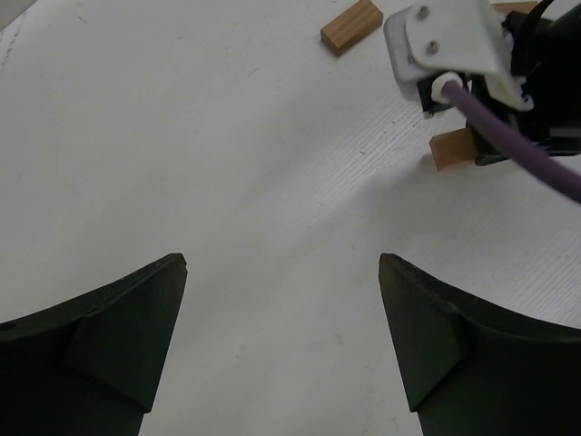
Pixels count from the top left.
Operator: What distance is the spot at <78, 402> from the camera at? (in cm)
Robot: 7.8 cm
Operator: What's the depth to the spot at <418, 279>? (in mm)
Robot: 109 mm
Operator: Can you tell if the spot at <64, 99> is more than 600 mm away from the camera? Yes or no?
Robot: no
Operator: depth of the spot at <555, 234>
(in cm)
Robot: 31.2 cm
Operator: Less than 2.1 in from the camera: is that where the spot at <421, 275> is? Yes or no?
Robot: no
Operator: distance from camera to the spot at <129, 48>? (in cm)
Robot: 40.5 cm
